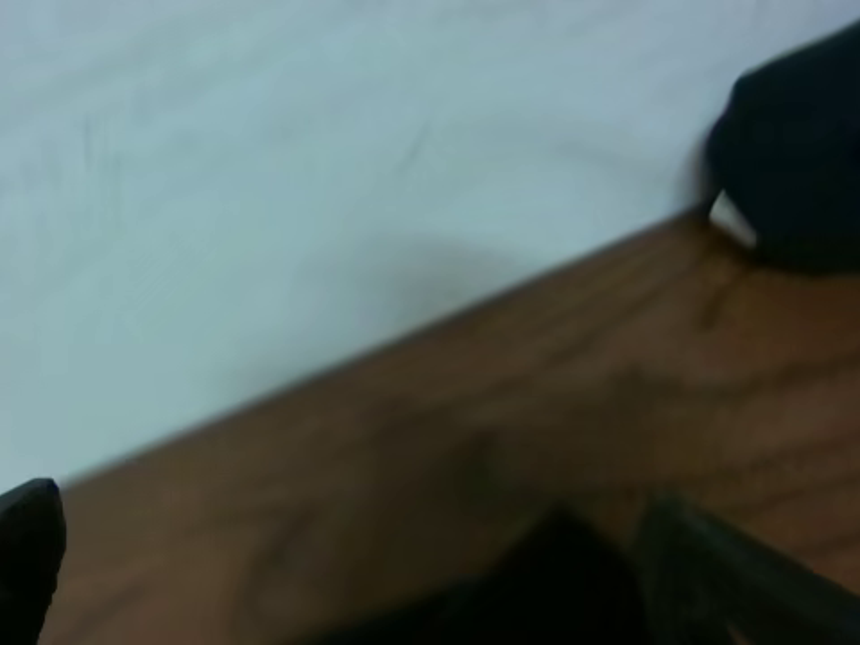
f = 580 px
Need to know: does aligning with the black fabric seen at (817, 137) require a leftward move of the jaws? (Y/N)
N.
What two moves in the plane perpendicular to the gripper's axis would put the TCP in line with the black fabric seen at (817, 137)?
Shift 6.5 inches right and 1.8 inches up.
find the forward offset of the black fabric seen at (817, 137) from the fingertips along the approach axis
Close to 5.7 inches.
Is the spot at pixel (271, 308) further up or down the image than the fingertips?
The spot at pixel (271, 308) is further up in the image.
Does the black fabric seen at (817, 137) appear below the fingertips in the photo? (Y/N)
N.
